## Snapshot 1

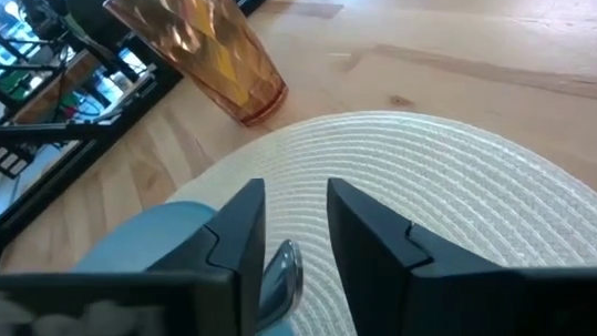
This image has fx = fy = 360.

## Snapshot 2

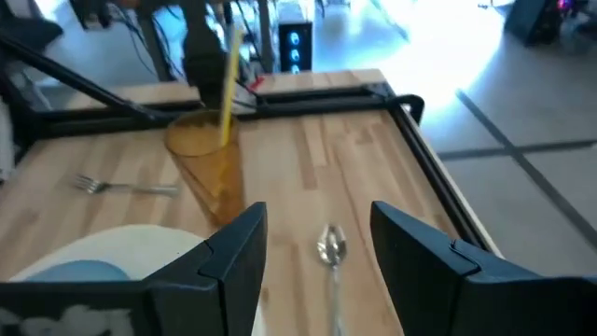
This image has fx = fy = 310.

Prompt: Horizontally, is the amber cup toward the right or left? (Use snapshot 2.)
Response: left

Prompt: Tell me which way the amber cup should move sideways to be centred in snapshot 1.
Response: right

